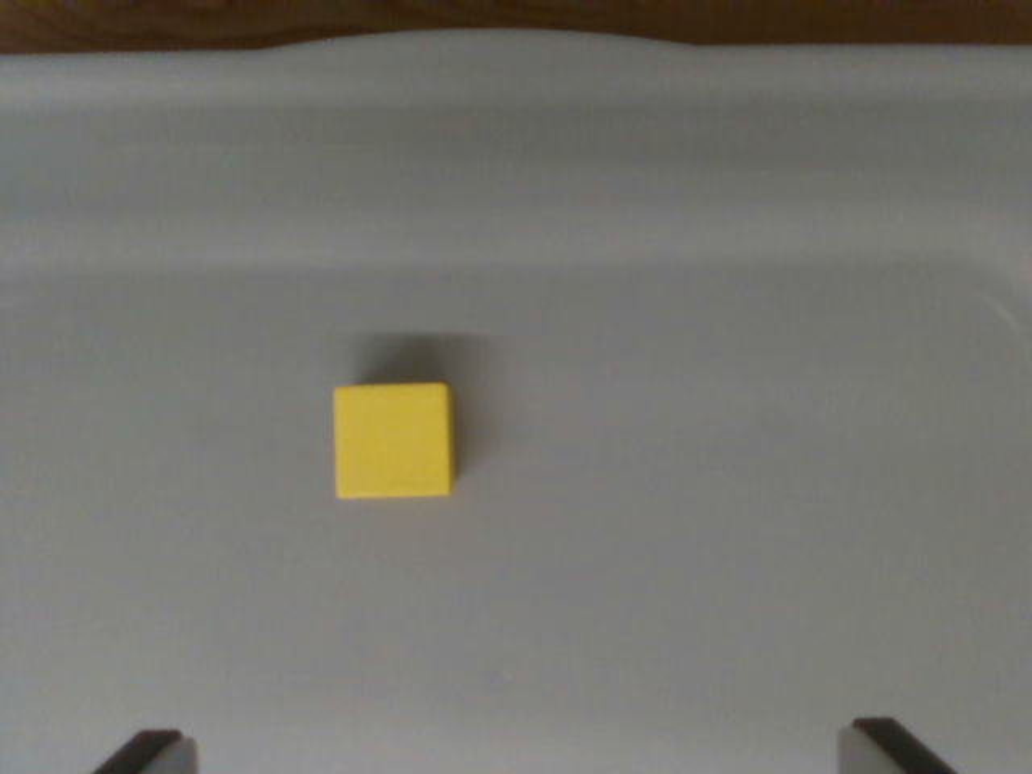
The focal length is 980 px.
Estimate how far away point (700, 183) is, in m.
0.414
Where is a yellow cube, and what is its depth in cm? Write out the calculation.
Location: (392, 428)
Edges: (336, 442), (450, 439)
Span in pixels = √((450 - 336)² + (442 - 439)²) = 114 px
Physical span ≈ 4.4 cm
Depth = focal length · physical span / span in pixels = 980 · 4.4 / 114 = 37.8 cm
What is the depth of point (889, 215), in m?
0.416
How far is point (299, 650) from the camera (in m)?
0.422
